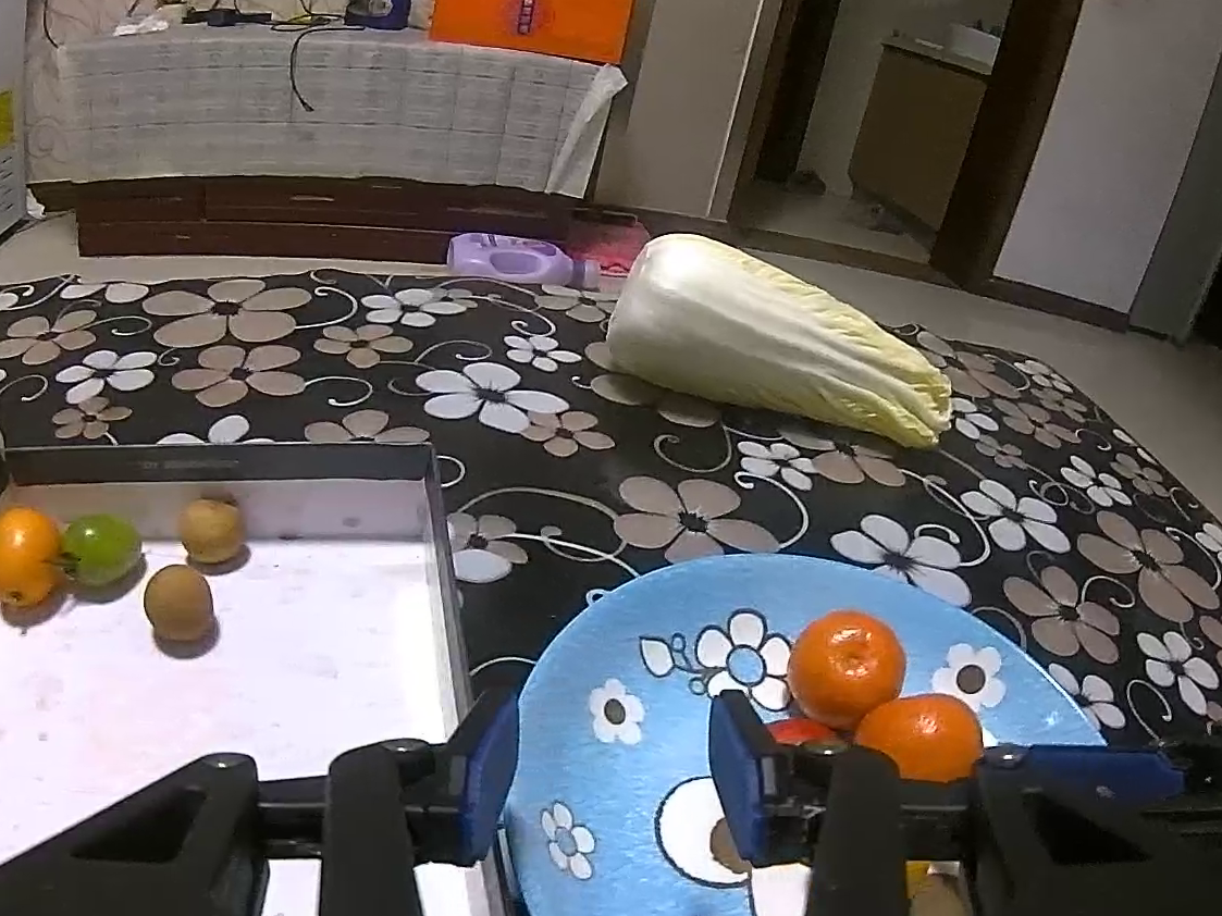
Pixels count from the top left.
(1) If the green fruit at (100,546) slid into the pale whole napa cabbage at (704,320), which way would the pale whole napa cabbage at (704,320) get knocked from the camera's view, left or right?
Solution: right
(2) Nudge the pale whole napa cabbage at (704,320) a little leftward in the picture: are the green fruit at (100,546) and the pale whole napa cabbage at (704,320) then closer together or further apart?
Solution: closer together
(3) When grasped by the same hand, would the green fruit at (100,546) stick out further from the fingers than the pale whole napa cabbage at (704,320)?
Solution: no
